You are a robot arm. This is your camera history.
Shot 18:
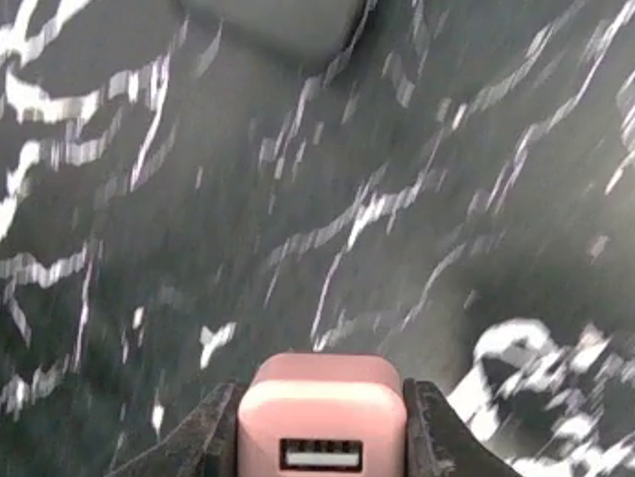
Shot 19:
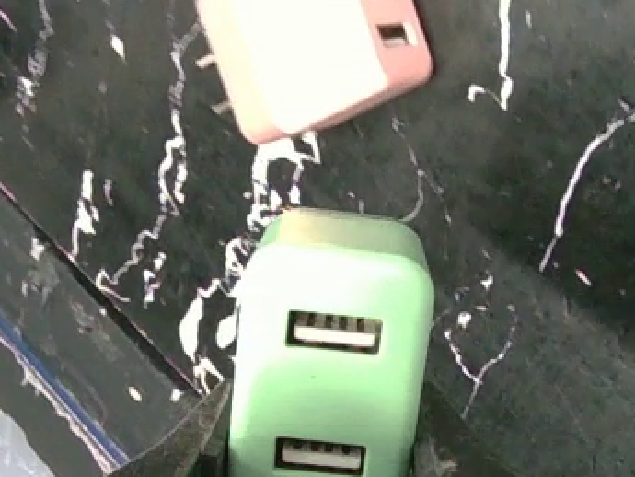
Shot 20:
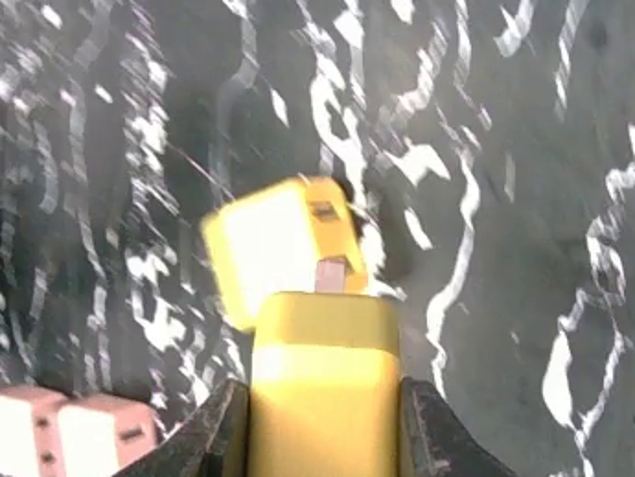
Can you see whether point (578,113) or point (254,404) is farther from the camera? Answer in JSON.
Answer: {"result": "point (578,113)"}
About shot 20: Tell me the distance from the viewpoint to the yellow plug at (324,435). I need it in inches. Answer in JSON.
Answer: {"result_in": 5.2}
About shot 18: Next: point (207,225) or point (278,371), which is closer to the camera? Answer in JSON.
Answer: {"result": "point (278,371)"}
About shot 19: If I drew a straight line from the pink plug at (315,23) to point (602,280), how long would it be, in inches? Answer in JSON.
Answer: {"result_in": 3.4}
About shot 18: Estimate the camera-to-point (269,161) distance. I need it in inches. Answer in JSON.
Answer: {"result_in": 10.2}
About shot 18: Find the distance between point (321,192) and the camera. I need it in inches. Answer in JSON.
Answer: {"result_in": 9.8}
